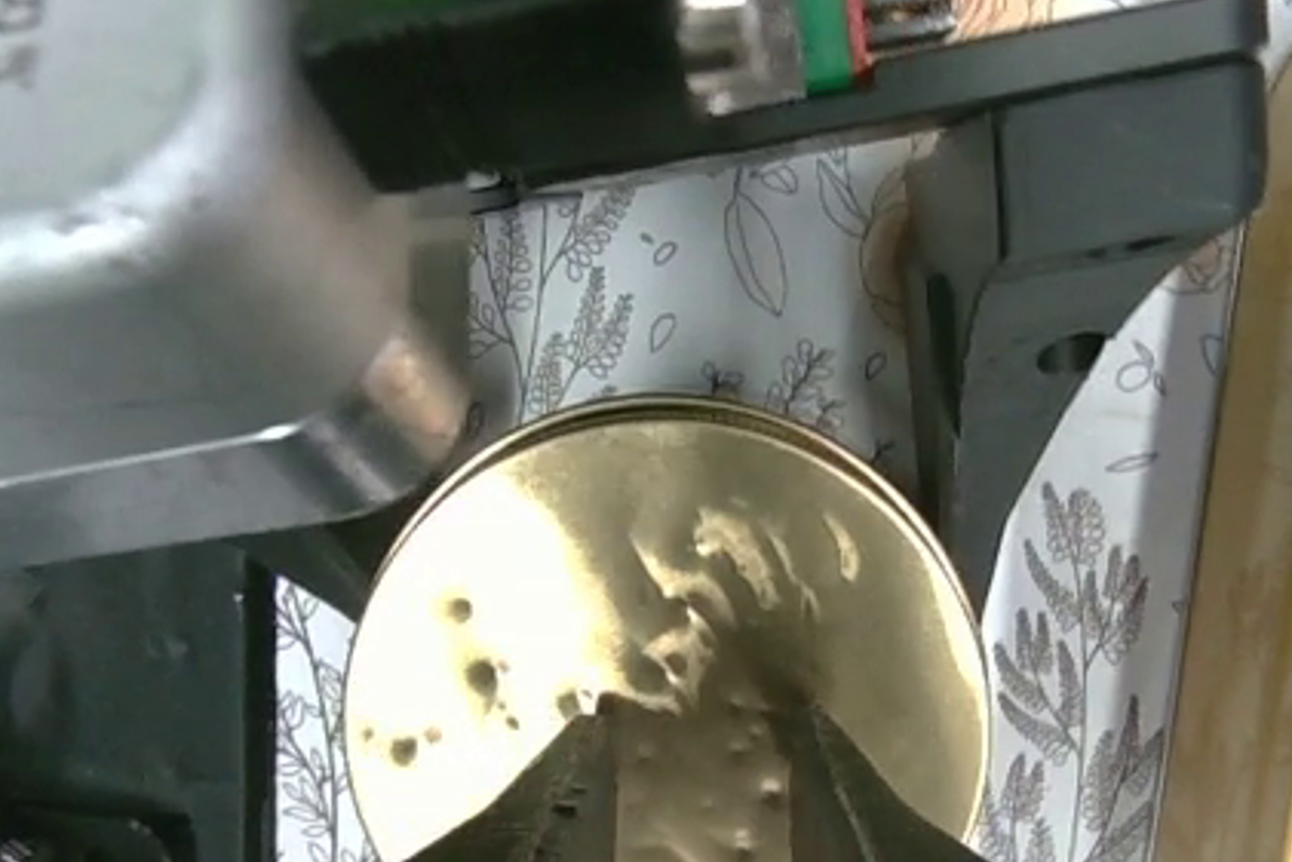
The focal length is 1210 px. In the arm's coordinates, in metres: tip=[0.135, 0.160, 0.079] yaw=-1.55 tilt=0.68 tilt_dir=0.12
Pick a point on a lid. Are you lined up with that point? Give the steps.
Lid: at (501, 651)
Where the gripper would land if lowered straight down: (702, 742)
Error right in the picture ≈ -0.025 m
Error up in the picture ≈ 0.011 m
Picture right, in the arm's axes = (cos(yaw), sin(yaw)) = (cos(-1.55), sin(-1.55)) = (0.021, -1.000)
Picture up, in the arm's axes = (-sin(yaw), cos(yaw)) = (1.000, 0.021)
Move = error right * picture right + error up * picture up = -0.025 * (0.021, -1.000) + 0.011 * (1.000, 0.021) = (0.010, 0.025) m
New position = tip + move = (0.135, 0.160) + (0.010, 0.025) = (0.145, 0.185) m
Length of the move = sqrt(0.010^2 + 0.025^2) = 0.027 m
Lined up (within 0.02 m)? 0.027 >= 0.02, so no
